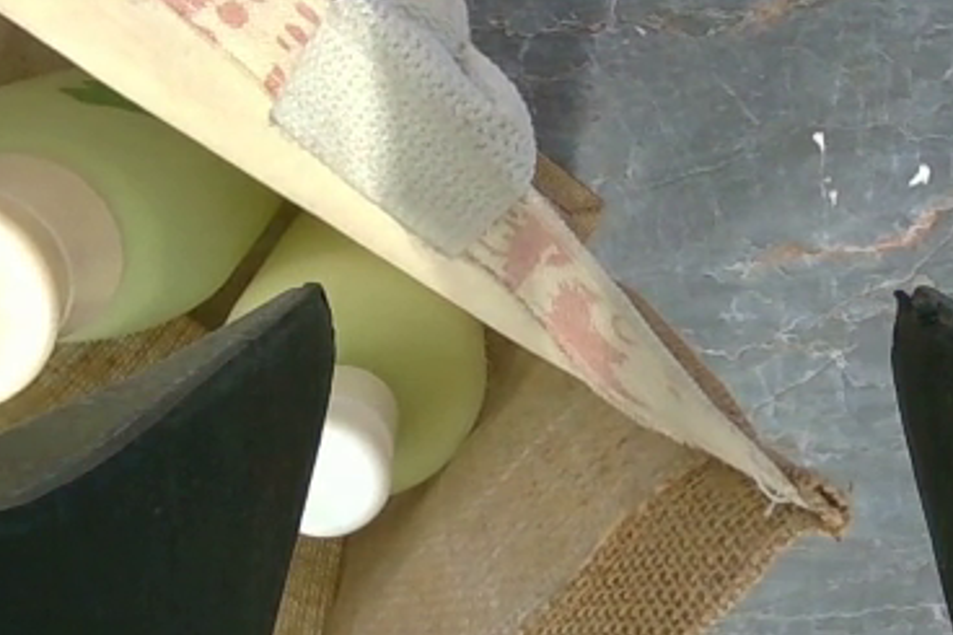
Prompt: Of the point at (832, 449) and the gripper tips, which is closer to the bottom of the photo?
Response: The point at (832, 449) is nearer the bottom of the photo than the gripper tips.

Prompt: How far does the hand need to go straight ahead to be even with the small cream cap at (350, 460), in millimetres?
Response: 22 millimetres ahead.

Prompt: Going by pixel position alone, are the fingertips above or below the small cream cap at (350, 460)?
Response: In the image, the fingertips are above the small cream cap at (350, 460).

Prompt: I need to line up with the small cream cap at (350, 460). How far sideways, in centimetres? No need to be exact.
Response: Should be 6 centimetres left.

